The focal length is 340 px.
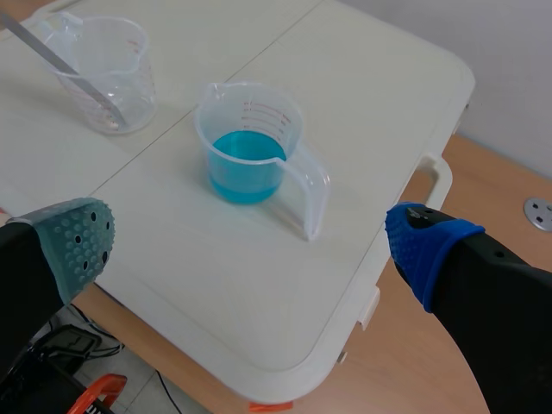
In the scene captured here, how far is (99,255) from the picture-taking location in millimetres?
104

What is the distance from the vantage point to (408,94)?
468 mm

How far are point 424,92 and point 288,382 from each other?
1.359ft

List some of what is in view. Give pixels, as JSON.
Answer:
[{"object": "blue beaker", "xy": [251, 151]}]

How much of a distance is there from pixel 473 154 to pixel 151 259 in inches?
27.80

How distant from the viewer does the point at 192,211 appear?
0.339 metres

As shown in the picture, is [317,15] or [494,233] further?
[494,233]

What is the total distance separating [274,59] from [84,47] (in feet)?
0.764

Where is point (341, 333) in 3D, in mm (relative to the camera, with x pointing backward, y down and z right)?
(-301, 115, 54)

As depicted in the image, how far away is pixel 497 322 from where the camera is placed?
2.81 inches

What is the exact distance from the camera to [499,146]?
73.7 cm

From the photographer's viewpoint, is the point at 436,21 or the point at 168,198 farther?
the point at 436,21

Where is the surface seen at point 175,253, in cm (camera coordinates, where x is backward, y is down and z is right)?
(-31.6, 4.5, -9.9)

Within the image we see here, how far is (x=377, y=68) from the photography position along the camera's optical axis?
0.486 meters

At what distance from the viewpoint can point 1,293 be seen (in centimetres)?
7.3

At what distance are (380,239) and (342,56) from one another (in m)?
0.286

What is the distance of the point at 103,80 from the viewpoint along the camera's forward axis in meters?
0.301

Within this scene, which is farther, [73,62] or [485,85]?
[485,85]
